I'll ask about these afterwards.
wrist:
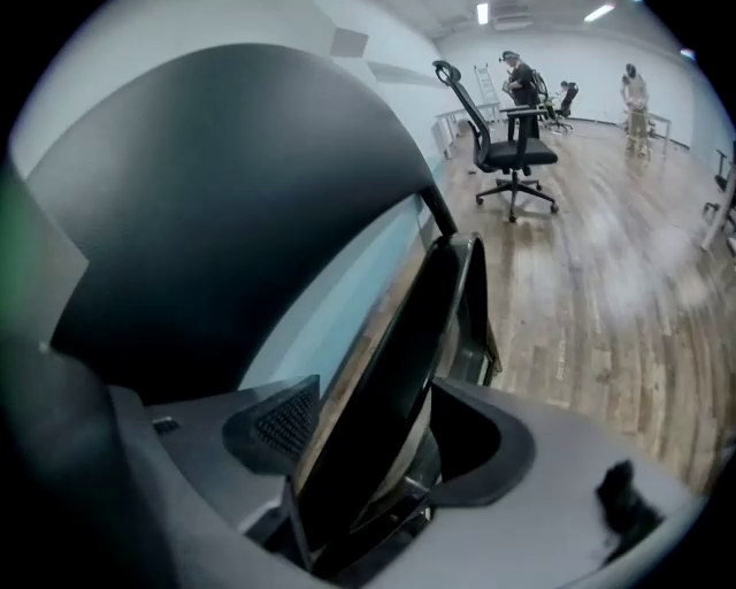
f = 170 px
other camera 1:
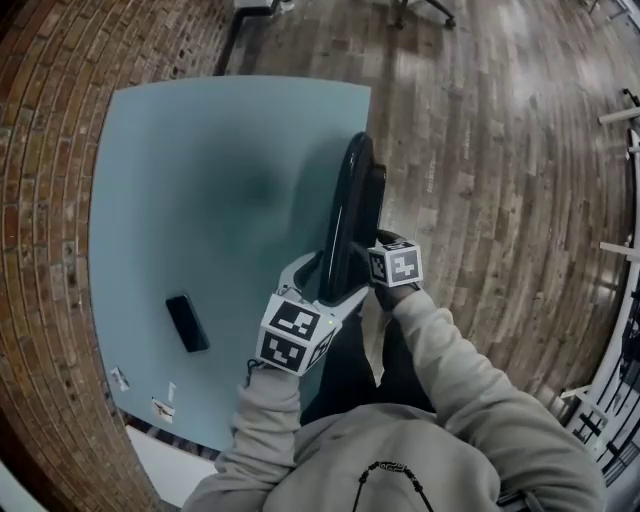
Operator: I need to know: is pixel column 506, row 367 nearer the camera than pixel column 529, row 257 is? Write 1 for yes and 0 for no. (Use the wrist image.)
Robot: 1
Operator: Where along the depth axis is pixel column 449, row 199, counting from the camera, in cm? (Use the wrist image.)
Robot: 163.6 cm
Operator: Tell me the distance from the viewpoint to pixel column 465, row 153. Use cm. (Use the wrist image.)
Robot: 240.9 cm
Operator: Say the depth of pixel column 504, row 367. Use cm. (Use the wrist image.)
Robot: 61.6 cm
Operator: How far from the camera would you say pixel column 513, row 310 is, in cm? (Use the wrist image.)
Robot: 73.2 cm
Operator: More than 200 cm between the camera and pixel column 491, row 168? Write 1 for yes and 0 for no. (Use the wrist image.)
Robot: 0
